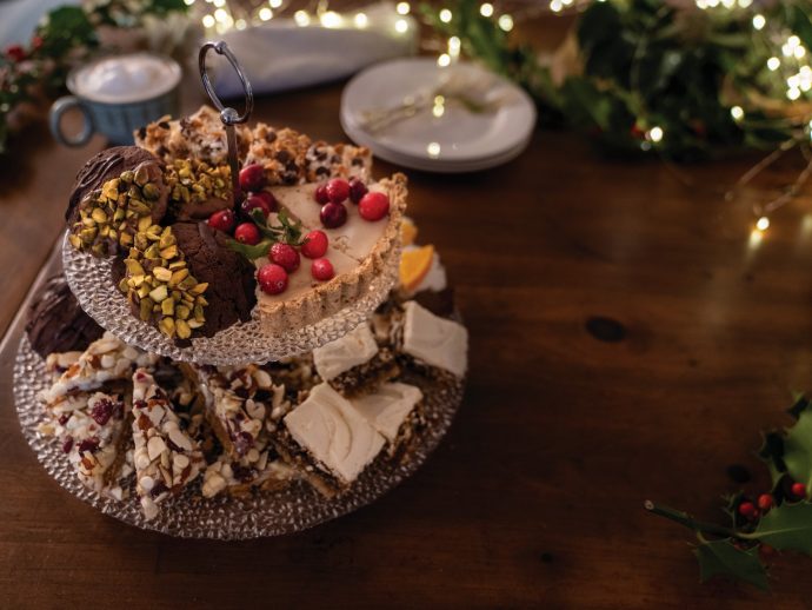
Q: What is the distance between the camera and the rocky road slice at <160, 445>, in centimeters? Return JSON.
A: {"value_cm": 65.9}
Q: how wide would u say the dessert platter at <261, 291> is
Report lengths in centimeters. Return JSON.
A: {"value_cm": 26.6}
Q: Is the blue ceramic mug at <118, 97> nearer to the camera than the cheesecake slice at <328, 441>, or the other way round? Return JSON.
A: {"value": "cheesecake slice"}
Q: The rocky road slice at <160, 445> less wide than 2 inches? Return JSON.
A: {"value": true}
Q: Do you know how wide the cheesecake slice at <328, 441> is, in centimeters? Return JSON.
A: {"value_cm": 5.0}
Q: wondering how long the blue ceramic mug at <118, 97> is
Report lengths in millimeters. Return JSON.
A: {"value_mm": 109}
